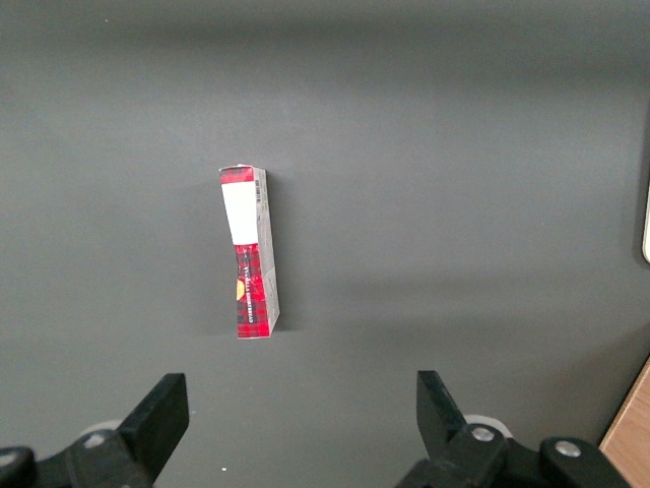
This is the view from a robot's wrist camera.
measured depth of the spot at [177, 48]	48.7 centimetres.
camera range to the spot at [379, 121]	50.3 centimetres.
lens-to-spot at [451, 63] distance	48.8 centimetres.
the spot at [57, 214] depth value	52.3 centimetres.
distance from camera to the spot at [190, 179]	51.5 centimetres.
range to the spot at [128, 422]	10.8 centimetres.
